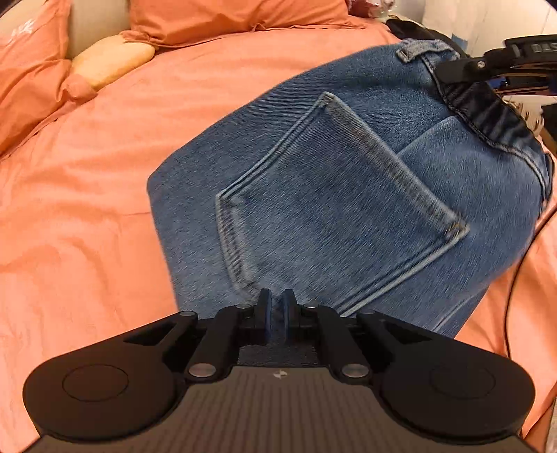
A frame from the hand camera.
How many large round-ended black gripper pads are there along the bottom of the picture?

There are two, one on the left and one on the right.

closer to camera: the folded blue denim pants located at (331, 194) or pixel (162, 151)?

The nearer one is the folded blue denim pants located at (331, 194).

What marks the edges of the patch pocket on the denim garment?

Lines of visible stitching run along the pocket's edges.

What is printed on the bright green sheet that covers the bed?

The sheet is orange rather than green, and it looks plain with no print.

